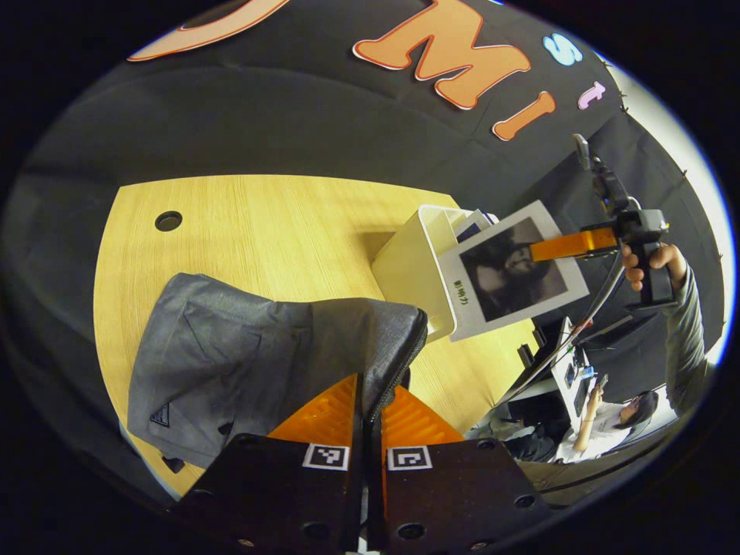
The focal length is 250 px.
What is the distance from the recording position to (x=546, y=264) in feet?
1.030

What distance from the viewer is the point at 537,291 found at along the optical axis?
0.325 meters

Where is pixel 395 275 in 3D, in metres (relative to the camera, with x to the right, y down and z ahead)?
(0.050, -0.004, 0.485)

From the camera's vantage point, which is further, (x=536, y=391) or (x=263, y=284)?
(x=536, y=391)

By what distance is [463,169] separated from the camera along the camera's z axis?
778 mm

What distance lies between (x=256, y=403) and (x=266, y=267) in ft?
0.883

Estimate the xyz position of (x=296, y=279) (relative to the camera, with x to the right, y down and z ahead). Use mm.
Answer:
(-136, 4, 443)

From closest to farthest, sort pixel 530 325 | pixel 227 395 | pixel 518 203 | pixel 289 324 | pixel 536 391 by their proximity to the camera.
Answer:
pixel 227 395 < pixel 289 324 < pixel 530 325 < pixel 536 391 < pixel 518 203

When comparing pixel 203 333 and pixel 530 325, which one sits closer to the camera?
pixel 203 333

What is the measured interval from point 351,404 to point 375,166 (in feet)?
2.273

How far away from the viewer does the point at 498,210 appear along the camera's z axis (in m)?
1.317

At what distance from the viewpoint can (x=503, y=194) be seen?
3.614 ft

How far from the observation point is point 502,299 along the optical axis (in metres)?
0.372

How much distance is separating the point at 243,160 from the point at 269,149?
0.218 ft

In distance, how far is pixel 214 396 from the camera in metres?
0.245

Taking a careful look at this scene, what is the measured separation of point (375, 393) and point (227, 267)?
0.383m

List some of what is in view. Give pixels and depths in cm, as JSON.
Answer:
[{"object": "grey schoolbag", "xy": [242, 354], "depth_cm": 30.0}, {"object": "white bookshelf", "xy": [412, 270], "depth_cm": 44.5}, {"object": "counter", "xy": [257, 223], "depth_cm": 46.2}]

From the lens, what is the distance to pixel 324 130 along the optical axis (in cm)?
44.7
